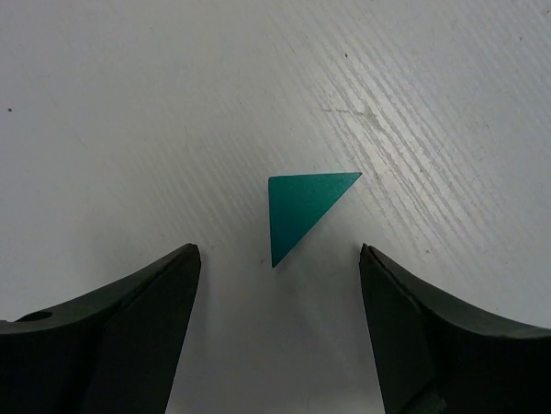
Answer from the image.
lateral correction for the teal triangle at [300, 199] (cm; positive means right): 0.9
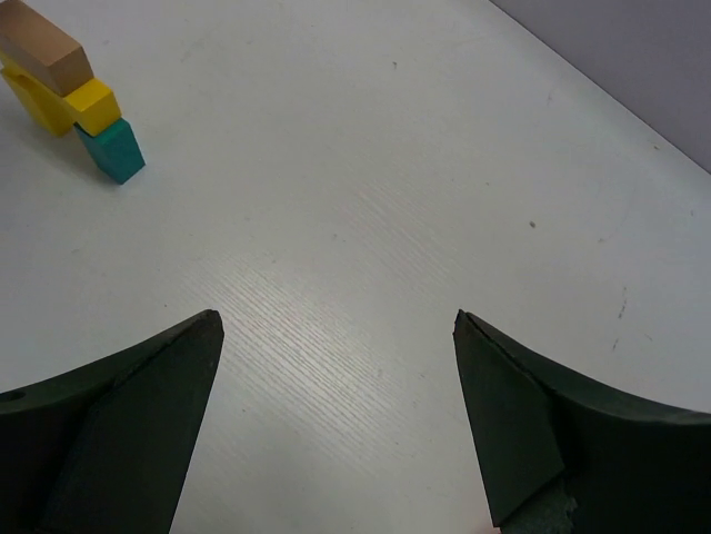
lateral correction for the tan block at [30, 39] (cm; positive means right): -17.9
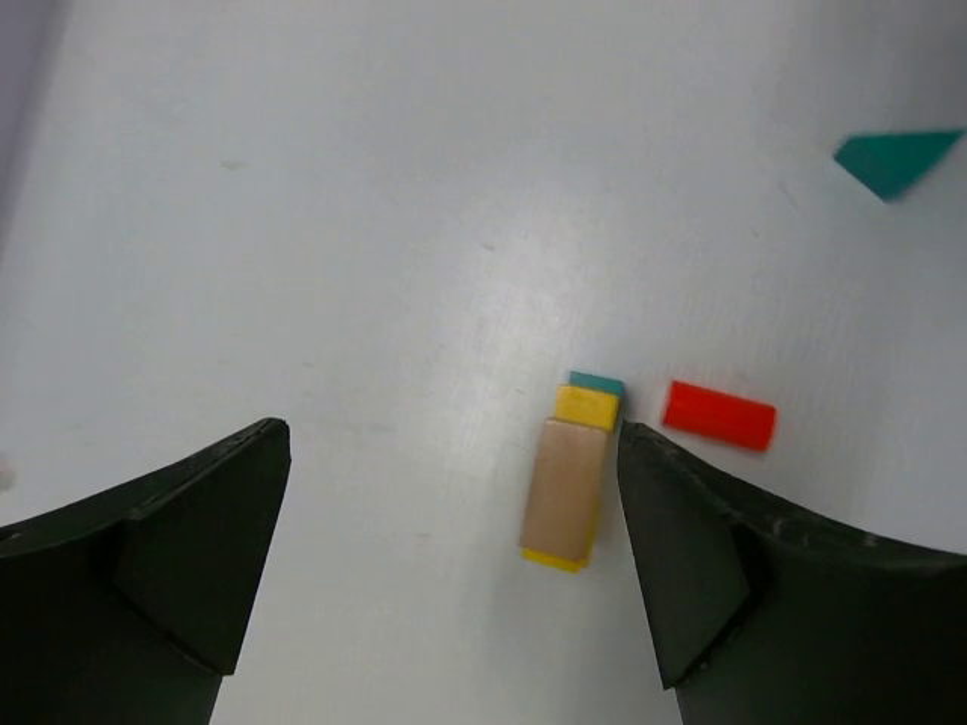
lateral correction for the teal triangle at [887, 162] (cm; count right as positive): 19.7
